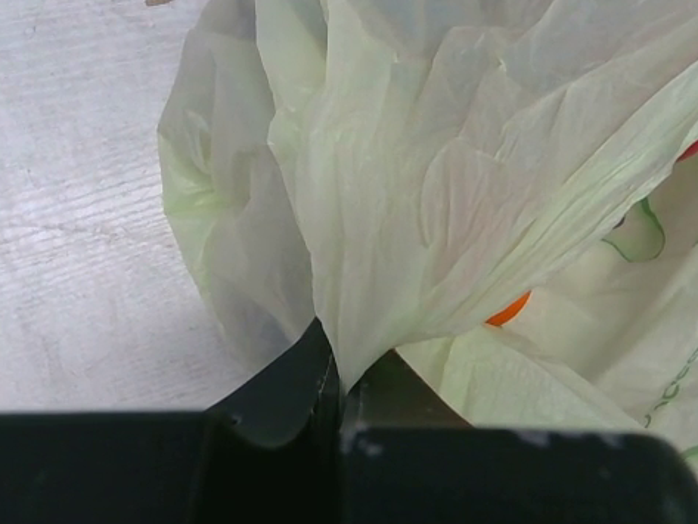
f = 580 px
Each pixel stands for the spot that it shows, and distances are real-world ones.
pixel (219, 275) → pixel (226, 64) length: 8.3 centimeters.
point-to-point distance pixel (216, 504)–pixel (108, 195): 23.3 centimeters.
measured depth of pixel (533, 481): 3.1 centimeters.
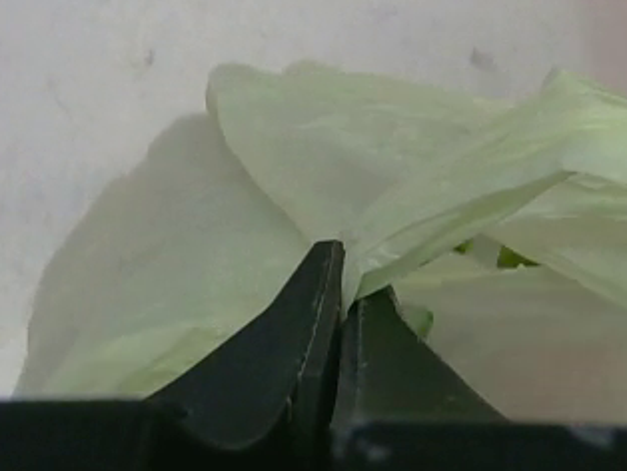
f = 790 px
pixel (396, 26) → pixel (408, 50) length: 1.7 centimeters.
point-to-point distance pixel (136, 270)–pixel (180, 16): 14.7 centimeters.
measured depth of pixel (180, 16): 43.4 centimeters.
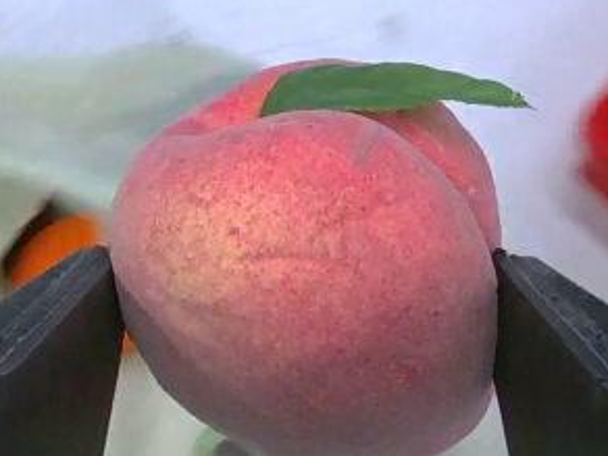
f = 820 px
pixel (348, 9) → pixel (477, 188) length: 37.3 centimeters.
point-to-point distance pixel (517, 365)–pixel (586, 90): 39.9 centimeters.
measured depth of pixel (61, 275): 12.5 centimeters.
